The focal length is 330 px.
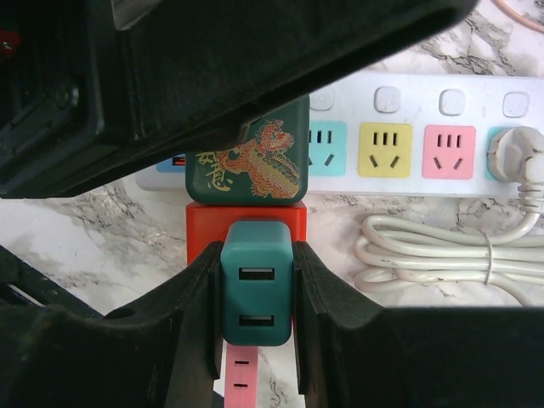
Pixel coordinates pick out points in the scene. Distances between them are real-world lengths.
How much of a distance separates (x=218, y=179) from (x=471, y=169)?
16.5 centimetres

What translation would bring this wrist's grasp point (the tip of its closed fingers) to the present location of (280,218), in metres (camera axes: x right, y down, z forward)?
(0.009, -0.014, 0.010)

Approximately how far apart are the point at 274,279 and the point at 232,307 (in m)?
0.018

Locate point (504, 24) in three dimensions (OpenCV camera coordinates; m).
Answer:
(0.170, -0.134, 0.244)

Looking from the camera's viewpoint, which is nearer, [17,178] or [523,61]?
[17,178]

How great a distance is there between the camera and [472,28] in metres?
0.243

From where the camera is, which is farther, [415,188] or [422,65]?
[422,65]

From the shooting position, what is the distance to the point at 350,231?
242 millimetres

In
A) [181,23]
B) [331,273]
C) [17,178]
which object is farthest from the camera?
[331,273]

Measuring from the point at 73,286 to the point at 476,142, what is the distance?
291mm

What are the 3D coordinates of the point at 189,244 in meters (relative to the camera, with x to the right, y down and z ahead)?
(-0.041, 0.019, 0.161)

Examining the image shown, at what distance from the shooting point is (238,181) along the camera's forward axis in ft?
0.497

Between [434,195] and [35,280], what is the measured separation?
28.2 cm

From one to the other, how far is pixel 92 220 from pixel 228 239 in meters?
0.155

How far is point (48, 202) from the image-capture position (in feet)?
0.763

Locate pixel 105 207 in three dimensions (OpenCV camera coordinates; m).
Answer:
(-0.119, 0.001, 0.234)

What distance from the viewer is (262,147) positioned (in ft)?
0.491

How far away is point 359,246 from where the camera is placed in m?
0.226

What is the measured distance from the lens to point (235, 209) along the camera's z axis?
6.20 inches

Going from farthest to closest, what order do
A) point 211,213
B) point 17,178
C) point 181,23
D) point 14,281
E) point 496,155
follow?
point 14,281
point 496,155
point 211,213
point 17,178
point 181,23

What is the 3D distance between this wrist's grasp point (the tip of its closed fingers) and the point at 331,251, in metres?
0.105

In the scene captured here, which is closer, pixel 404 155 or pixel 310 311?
pixel 310 311

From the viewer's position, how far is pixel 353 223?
242 millimetres

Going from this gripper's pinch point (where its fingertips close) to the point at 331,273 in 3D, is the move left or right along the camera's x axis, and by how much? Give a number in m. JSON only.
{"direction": "right", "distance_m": 0.023}

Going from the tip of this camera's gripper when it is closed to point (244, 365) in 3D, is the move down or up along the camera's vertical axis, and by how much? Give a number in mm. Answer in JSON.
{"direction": "down", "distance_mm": 58}

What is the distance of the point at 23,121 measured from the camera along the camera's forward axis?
7.0 centimetres

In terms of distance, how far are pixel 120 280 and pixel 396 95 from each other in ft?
0.738
